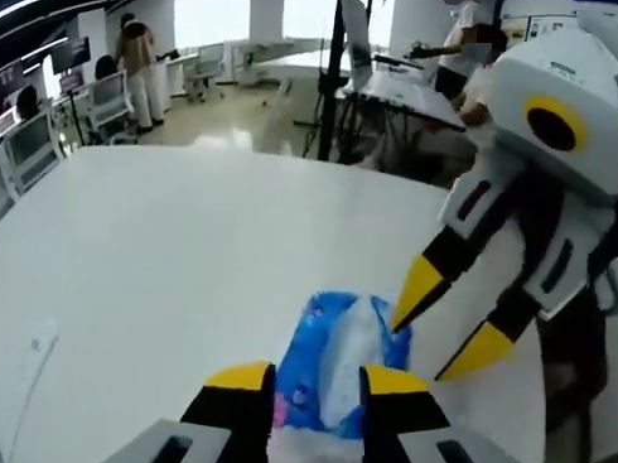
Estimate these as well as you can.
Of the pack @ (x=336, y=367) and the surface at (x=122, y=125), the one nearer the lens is the pack @ (x=336, y=367).
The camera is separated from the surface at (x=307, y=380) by 15.8 cm.
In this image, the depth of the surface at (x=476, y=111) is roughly 105.7 cm.
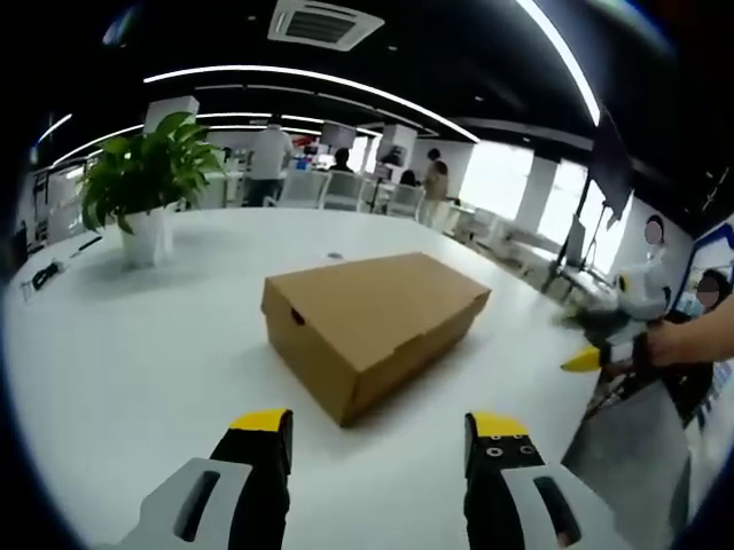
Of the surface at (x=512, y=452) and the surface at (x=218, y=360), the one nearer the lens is the surface at (x=512, y=452).
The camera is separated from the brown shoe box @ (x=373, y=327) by 21.7 cm.
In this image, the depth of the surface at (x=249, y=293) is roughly 37.0 cm.
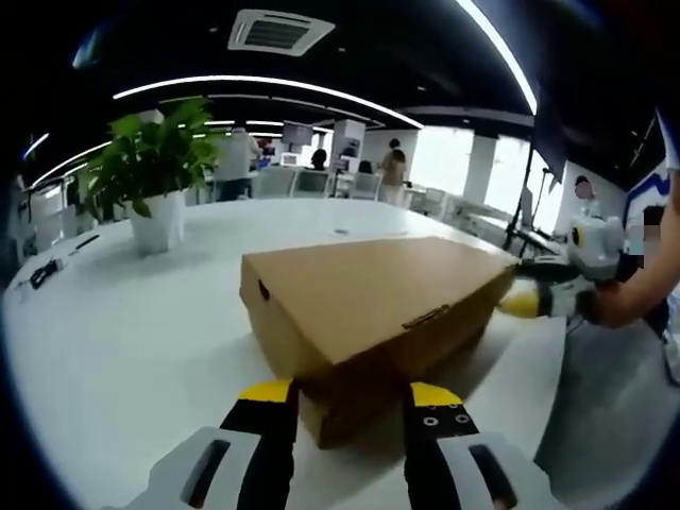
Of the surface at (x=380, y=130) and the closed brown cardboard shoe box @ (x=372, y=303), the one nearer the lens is the closed brown cardboard shoe box @ (x=372, y=303).
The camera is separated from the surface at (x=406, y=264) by 19.8 cm.
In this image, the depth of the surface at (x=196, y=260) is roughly 35.2 cm.
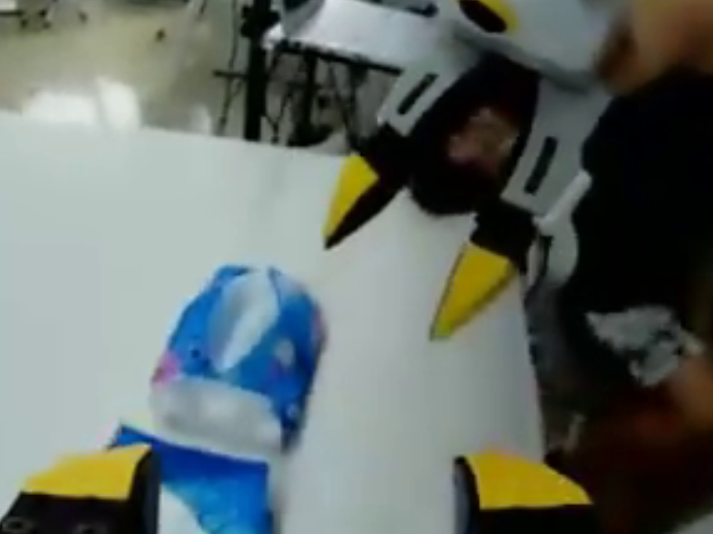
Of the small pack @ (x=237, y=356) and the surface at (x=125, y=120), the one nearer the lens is the small pack @ (x=237, y=356).
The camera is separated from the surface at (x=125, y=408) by 35.4 cm.
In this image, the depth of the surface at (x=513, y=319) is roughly 49.1 cm.
